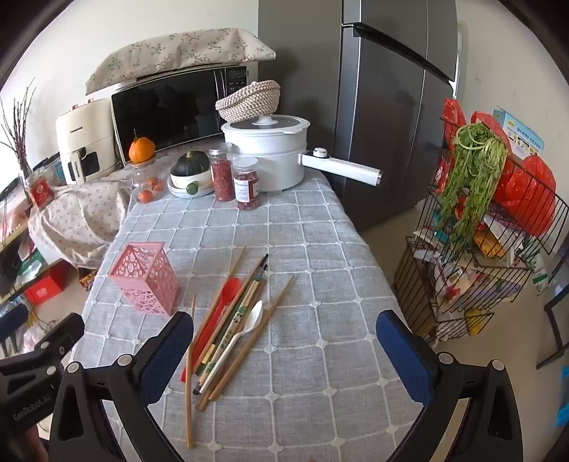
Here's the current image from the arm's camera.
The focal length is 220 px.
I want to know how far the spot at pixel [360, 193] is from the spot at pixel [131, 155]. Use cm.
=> 74.5 centimetres
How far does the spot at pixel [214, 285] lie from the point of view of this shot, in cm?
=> 35.6 centimetres
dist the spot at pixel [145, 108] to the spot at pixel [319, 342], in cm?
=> 73.6 centimetres
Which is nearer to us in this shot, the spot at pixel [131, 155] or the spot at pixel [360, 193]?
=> the spot at pixel [131, 155]
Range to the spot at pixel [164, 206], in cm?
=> 53.0 centimetres
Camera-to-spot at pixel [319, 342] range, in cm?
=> 28.3 centimetres
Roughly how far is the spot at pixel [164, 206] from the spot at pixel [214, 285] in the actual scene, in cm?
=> 33.2 centimetres
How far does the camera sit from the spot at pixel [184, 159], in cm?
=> 52.0 centimetres
